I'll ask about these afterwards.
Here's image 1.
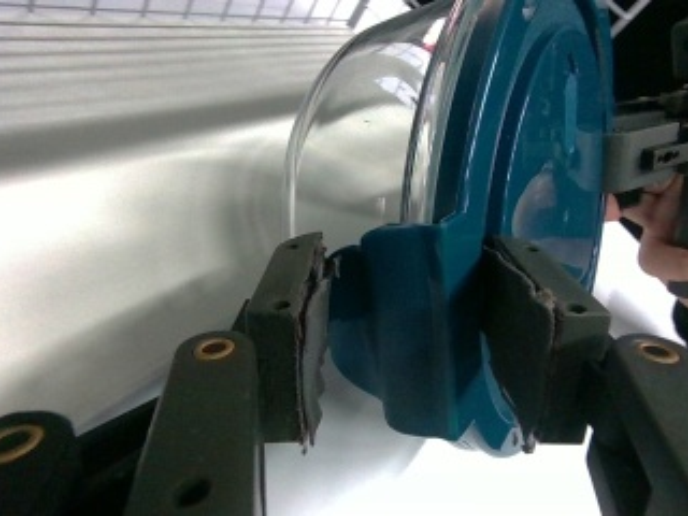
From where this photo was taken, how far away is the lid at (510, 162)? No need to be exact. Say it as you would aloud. eleven centimetres
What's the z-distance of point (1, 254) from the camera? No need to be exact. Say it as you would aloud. thirteen centimetres
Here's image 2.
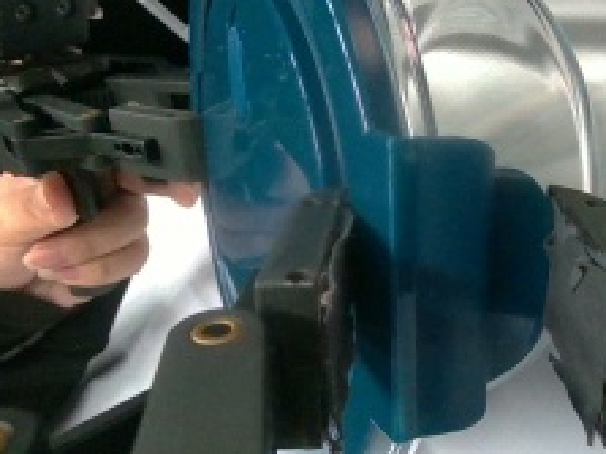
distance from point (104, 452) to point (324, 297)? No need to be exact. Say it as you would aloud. three centimetres
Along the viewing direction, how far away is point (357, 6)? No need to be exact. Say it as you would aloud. ten centimetres
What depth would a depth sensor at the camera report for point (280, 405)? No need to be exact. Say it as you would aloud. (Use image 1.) eight centimetres
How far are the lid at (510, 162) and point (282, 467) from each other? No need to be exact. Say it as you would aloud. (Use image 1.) twelve centimetres
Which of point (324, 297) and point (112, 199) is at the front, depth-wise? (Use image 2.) point (324, 297)
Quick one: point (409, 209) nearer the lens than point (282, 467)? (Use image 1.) yes
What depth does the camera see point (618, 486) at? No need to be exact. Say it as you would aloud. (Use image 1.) six centimetres
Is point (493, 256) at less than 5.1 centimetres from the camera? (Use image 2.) no
